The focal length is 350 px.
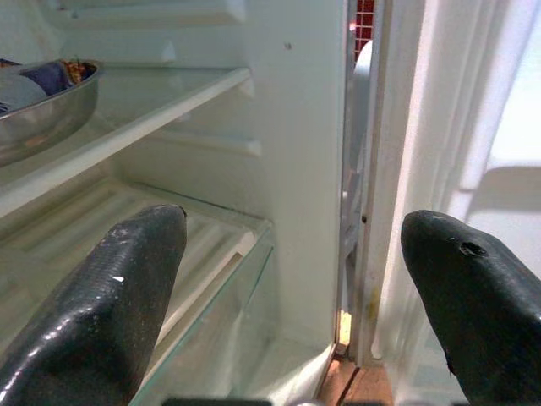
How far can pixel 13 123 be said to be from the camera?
172 mm

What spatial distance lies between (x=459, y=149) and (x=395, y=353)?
25.6 centimetres

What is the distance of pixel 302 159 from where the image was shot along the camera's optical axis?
1.121ft

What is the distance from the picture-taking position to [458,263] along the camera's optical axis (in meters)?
0.073

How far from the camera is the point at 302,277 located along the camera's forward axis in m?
0.450

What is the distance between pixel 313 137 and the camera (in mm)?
322

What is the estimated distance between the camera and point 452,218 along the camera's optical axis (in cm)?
8.7

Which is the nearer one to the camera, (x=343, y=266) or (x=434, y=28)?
(x=434, y=28)

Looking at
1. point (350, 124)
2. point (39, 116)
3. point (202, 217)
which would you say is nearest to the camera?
point (39, 116)

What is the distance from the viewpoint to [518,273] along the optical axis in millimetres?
63

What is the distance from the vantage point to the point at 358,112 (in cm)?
30.1

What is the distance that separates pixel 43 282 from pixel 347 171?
12.24 inches

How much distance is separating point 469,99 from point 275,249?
0.965ft

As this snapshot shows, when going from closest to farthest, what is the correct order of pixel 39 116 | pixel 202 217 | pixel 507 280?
pixel 507 280
pixel 39 116
pixel 202 217

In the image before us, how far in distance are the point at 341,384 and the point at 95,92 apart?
1.670 feet

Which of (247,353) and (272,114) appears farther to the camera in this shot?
(247,353)

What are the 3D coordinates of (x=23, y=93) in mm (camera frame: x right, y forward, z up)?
(-144, 197, 65)

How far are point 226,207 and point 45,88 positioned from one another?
0.245m

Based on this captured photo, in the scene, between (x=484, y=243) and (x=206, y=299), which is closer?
(x=484, y=243)

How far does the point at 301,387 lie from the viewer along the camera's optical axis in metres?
0.468

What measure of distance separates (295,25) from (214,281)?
24.3 centimetres

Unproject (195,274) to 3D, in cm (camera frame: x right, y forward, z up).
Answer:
(-7.2, 32.9, -6.8)

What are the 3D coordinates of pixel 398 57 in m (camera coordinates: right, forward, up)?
(0.092, 0.239, 0.105)
